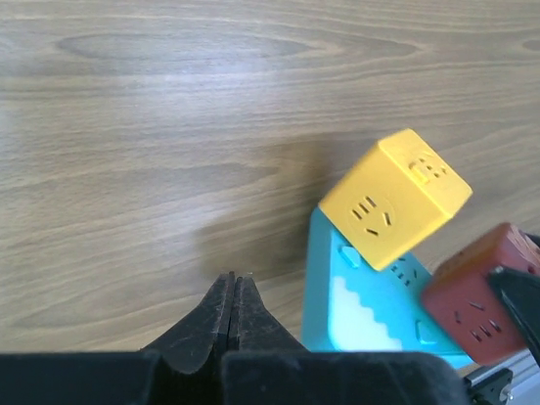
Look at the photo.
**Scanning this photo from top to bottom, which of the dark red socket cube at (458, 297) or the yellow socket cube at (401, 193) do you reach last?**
the dark red socket cube

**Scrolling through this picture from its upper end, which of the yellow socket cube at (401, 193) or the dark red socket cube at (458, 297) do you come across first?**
the yellow socket cube

